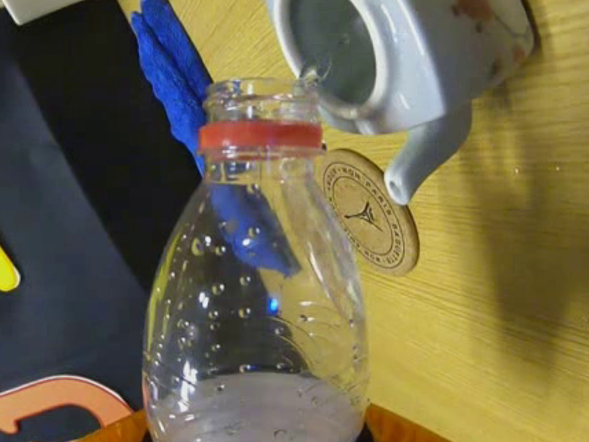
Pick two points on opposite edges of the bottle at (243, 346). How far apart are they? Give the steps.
True size: about 5.2 cm
Edges: (146, 346), (366, 346)
Size in the image = 366 - 146 = 220 px
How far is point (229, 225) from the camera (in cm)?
9.4
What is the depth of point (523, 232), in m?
0.171
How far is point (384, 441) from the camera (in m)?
0.105
